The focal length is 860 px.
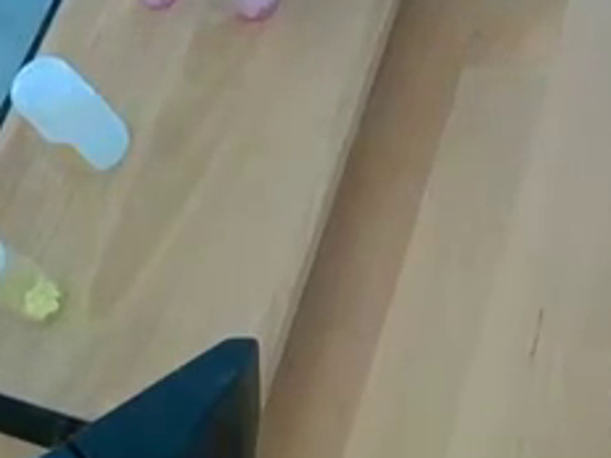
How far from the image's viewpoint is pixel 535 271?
0.418 meters

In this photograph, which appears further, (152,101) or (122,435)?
(152,101)

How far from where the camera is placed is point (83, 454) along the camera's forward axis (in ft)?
0.248

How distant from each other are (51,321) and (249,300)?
102 mm

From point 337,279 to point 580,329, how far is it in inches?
4.92

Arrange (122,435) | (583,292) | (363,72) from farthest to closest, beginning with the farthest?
(363,72) > (583,292) > (122,435)

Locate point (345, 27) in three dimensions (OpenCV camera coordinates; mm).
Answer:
(21, -105, 448)

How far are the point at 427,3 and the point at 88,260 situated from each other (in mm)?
238

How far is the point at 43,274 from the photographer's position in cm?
43.9

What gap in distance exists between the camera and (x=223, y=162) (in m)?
0.437

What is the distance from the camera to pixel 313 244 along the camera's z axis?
1.361 ft

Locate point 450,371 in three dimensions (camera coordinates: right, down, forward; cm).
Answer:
(7.1, 6.9, 41.1)

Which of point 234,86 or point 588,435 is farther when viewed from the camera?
point 234,86

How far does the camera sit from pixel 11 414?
416 mm

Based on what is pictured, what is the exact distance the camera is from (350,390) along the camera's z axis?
0.421m

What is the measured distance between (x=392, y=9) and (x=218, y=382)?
0.386 metres

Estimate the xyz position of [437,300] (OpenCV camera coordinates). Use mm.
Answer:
(67, 36, 426)

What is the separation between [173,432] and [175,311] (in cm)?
33.8

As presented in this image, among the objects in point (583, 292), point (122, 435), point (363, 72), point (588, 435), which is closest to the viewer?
point (122, 435)

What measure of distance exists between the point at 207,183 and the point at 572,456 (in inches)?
8.60

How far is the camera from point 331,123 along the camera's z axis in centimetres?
42.9

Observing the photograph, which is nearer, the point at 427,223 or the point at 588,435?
the point at 588,435

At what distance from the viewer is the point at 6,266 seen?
38.8 centimetres
